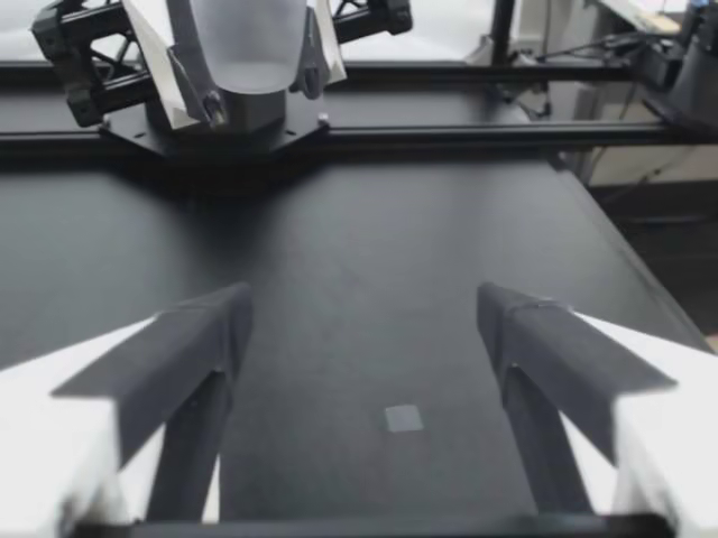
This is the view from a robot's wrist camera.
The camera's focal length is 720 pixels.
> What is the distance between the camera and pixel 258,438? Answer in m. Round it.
It's about 0.38 metres away.
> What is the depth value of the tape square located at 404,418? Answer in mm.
It's roughly 401 millimetres from the lens.
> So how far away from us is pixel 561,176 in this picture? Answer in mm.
Approximately 642 millimetres.
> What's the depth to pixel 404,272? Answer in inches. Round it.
20 inches from the camera.
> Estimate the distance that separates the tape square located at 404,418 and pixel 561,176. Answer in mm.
About 328 millimetres apart.
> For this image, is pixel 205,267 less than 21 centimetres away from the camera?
no
